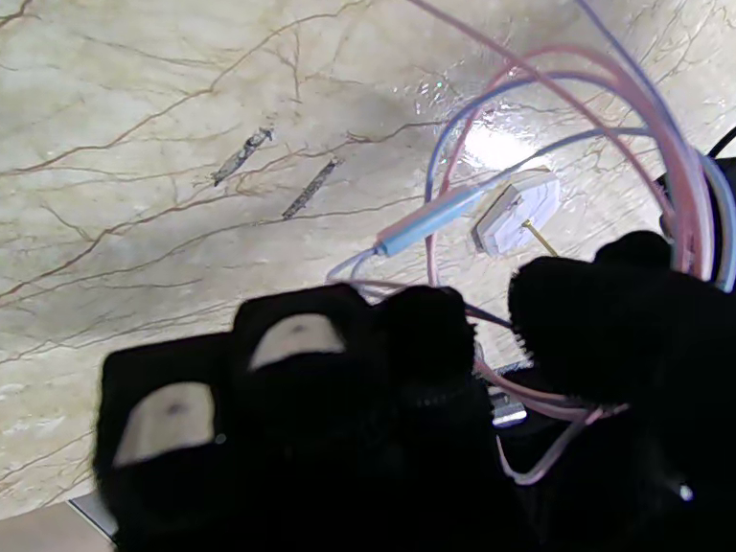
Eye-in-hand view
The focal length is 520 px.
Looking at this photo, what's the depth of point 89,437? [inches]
It's 15.8 inches away.
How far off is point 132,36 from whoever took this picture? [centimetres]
Looks like 21.5 centimetres.
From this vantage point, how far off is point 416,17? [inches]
Estimated at 10.6 inches.
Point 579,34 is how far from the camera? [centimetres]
Maybe 33.6 centimetres.
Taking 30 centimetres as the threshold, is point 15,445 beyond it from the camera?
Yes
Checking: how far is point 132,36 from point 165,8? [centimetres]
Just about 1.7 centimetres.
